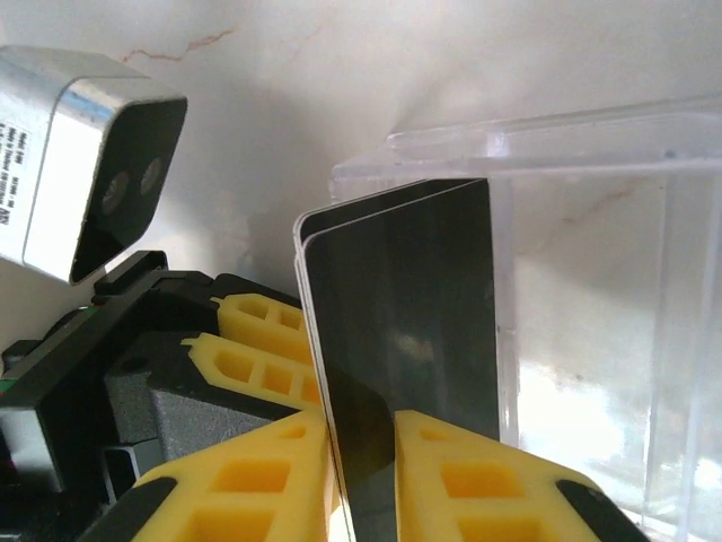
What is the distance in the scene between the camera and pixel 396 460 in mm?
90

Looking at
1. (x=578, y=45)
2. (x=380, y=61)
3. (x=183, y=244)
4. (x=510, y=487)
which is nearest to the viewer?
(x=510, y=487)

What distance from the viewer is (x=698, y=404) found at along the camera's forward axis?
98 mm

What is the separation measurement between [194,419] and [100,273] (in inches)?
2.76

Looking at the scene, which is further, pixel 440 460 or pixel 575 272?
pixel 575 272

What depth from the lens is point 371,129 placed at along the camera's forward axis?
0.124m

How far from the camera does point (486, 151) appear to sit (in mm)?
107

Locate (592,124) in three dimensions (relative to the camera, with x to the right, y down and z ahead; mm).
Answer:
(49, -31, 92)

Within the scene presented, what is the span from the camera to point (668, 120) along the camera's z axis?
0.276 ft

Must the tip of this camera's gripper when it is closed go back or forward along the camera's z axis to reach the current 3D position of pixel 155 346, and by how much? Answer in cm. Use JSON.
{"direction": "forward", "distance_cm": 1.8}

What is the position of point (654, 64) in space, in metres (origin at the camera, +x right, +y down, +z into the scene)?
(0.056, -0.039, 0.083)

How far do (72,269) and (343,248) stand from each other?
0.187 feet

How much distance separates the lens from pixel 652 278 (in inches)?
3.74

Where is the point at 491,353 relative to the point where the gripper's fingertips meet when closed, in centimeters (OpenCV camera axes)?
(3.2, -1.3, 1.7)

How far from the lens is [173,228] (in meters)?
0.203

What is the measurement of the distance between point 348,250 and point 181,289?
0.079 meters

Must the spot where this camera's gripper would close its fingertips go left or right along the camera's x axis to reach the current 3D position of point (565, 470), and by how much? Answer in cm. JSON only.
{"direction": "right", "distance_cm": 3.0}

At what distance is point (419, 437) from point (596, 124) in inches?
2.86

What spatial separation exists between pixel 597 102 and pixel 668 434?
0.257 ft

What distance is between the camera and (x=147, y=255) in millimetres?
162

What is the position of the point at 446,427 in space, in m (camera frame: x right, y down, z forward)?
(0.016, 0.028, 0.080)

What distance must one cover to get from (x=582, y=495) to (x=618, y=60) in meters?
0.079

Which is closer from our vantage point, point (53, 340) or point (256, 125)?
point (53, 340)

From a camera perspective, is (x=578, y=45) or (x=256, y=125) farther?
(x=256, y=125)

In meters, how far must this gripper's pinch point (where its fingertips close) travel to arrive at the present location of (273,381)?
0.034

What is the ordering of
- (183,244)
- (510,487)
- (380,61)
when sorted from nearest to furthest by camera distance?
(510,487)
(380,61)
(183,244)

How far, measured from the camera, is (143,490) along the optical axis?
60 mm
